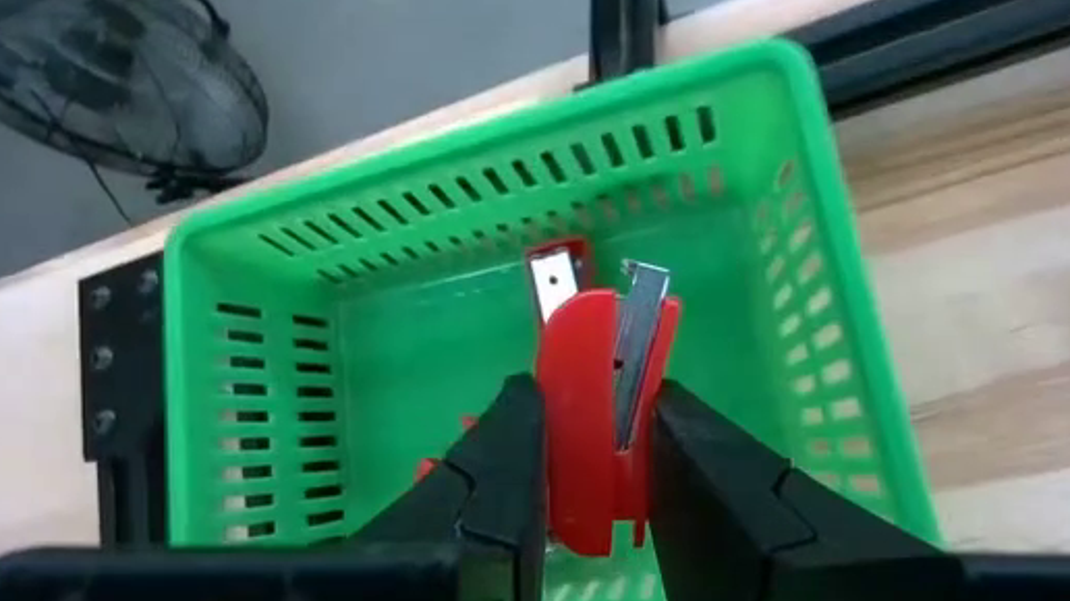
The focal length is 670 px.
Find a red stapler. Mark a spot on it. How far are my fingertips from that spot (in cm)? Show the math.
Where the fingertips would meet: at (595, 424), depth ≈ 11.0 cm
Red stapler: at (596, 342), depth ≈ 9.8 cm
Forward = object depth - fingertip depth = 9.8 - 11.0 = -1.2 cm
Right of the fingertips ≈ -0.1 cm
Down from the fingertips ≈ -1.4 cm
Distance = √(forward² + right² + down²) = √((-1.2)² + (-0.1)² + (-1.4)²) = 1.8 cm
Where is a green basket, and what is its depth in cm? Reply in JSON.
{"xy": [260, 342], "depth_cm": 17.8}
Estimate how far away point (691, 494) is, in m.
0.082
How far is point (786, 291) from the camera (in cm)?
14.8
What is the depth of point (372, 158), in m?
0.149
